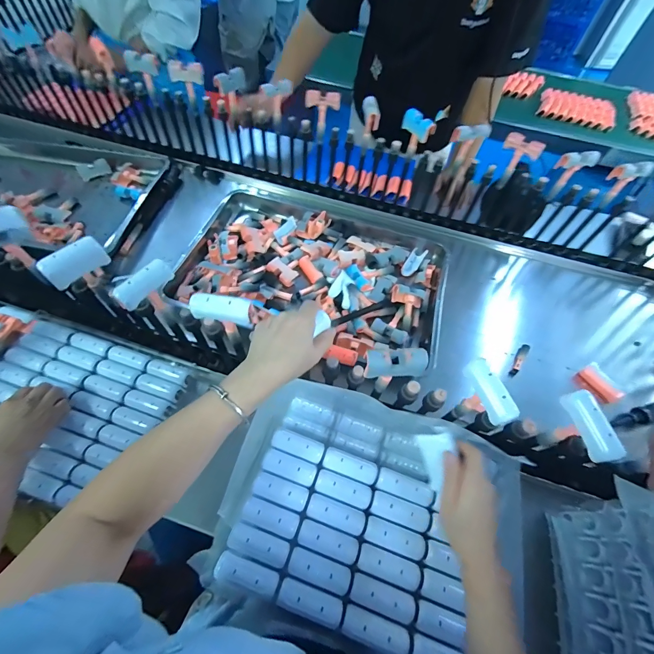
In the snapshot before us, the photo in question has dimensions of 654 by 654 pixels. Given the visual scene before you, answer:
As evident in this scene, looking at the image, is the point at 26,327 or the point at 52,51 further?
the point at 52,51

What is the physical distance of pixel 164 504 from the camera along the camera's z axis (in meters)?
0.317

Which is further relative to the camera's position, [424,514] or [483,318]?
[483,318]

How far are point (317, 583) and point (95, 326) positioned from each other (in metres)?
0.610

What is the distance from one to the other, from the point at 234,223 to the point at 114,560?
74.8 centimetres

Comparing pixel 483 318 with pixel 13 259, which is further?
pixel 483 318

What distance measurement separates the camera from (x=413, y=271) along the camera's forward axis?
80.8 centimetres

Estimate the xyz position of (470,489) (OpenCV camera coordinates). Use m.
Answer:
(0.159, 0.180, 0.361)

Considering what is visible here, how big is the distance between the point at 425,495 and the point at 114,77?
117.3 cm

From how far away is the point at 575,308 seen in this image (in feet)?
3.286

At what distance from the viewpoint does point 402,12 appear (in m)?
0.856

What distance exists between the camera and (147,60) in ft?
2.621

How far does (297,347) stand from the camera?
14.27 inches

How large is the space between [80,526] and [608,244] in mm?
1166

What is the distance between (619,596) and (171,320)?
0.686 metres

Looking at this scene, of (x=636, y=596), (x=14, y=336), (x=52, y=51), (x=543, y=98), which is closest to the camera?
(x=636, y=596)

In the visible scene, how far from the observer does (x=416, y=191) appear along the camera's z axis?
0.904 m

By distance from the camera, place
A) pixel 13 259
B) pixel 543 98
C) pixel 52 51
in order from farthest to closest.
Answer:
pixel 543 98
pixel 52 51
pixel 13 259

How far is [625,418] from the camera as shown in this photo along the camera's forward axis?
641mm

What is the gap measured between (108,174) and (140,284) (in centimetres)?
73.9

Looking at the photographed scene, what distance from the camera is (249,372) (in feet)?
1.136

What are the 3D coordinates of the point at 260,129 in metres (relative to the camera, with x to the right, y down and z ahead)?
(-0.175, -0.520, 0.861)

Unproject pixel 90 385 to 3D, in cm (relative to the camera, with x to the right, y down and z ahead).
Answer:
(-40.9, 10.1, 56.5)
